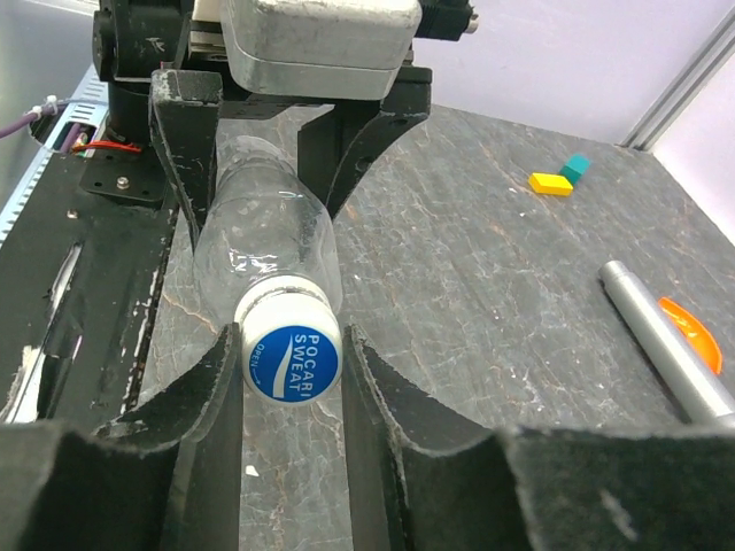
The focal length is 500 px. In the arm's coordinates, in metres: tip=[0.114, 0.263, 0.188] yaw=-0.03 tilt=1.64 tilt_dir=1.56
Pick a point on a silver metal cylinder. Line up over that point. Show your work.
Silver metal cylinder: pixel (704, 398)
Spot straight below the gripper: (296, 332)
Error right in the picture ~ 0.370 m
Error up in the picture ~ 0.111 m (measured in the arm's xy plane; from this camera angle, the point appears below the landing spot)
Picture right, in the arm's axes = (cos(yaw), sin(yaw)) = (cos(-0.03), sin(-0.03)) = (1.000, -0.030)
Picture up, in the arm's axes = (-sin(yaw), cos(yaw)) = (0.030, 1.000)
Move = error right * picture right + error up * picture up = 0.370 * (1.000, -0.030) + 0.111 * (0.030, 1.000) = (0.373, 0.100) m
New position = tip + move = (0.114, 0.263) + (0.373, 0.100) = (0.487, 0.363) m
Length of the move = sqrt(0.373**2 + 0.100**2) = 0.386 m
Lined up to begin with (within 0.02 m)? 0.386 >= 0.02, so no
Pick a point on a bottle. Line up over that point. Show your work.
Bottle: pixel (265, 255)
Spot straight below the gripper: (296, 332)
Error right in the picture ~ -0.011 m
Error up in the picture ~ 0.033 m
Picture right, in the arm's axes = (cos(yaw), sin(yaw)) = (cos(-0.03), sin(-0.03)) = (1.000, -0.030)
Picture up, in the arm's axes = (-sin(yaw), cos(yaw)) = (0.030, 1.000)
Move = error right * picture right + error up * picture up = -0.011 * (1.000, -0.030) + 0.033 * (0.030, 1.000) = (-0.010, 0.033) m
New position = tip + move = (0.114, 0.263) + (-0.010, 0.033) = (0.104, 0.296) m
Length of the move = sqrt((-0.010)**2 + 0.033**2) = 0.034 m
Lined up to begin with (within 0.02 m)? 0.034 >= 0.02, so no
